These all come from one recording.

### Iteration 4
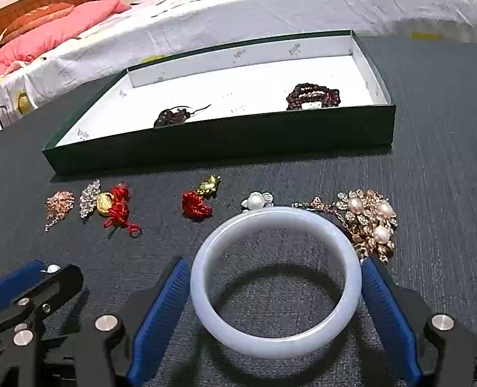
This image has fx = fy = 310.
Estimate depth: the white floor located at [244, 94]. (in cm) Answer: The range from the camera to the white floor located at [244, 94] is 31.9 cm.

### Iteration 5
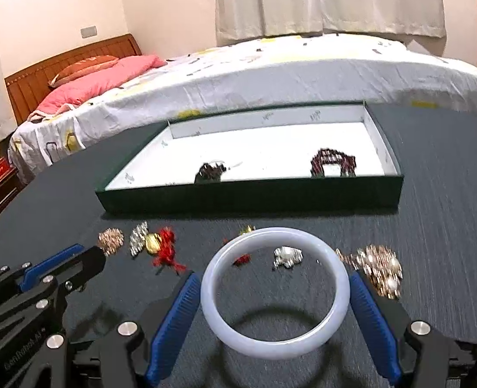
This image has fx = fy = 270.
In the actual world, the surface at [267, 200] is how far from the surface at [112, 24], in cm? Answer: distance from the surface at [267, 200] to the surface at [112, 24] is roughly 243.3 cm
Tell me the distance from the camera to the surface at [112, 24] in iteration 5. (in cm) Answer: The camera is separated from the surface at [112, 24] in iteration 5 by 179.9 cm.
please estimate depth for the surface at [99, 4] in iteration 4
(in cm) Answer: The surface at [99, 4] in iteration 4 is at a depth of 134.5 cm.
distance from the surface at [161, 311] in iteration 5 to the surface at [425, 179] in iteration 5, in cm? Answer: The distance separating the surface at [161, 311] in iteration 5 and the surface at [425, 179] in iteration 5 is roughly 27.3 cm.
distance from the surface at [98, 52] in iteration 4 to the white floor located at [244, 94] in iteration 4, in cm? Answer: The straight-line distance between the surface at [98, 52] in iteration 4 and the white floor located at [244, 94] in iteration 4 is 55.4 cm.
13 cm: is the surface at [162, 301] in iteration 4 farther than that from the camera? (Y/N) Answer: N
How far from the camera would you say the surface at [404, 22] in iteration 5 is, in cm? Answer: Measured from the camera, the surface at [404, 22] in iteration 5 is 127.5 cm away.
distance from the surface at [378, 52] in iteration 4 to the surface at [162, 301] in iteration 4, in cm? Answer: A string stretched from the surface at [378, 52] in iteration 4 to the surface at [162, 301] in iteration 4 would measure 42.5 cm.
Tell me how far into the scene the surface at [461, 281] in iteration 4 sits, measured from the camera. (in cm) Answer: In camera coordinates, the surface at [461, 281] in iteration 4 has a depth of 11.9 cm.
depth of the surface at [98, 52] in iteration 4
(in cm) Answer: The photo places the surface at [98, 52] in iteration 4 at a depth of 65.9 cm.
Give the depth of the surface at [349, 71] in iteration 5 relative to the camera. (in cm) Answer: The depth at the surface at [349, 71] in iteration 5 is 50.4 cm.
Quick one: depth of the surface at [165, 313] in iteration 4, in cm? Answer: From where the picture was taken, the surface at [165, 313] in iteration 4 is about 9.1 cm away.
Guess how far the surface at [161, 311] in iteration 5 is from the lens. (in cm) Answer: Seen from the camera, the surface at [161, 311] in iteration 5 lies at a depth of 8.5 cm.
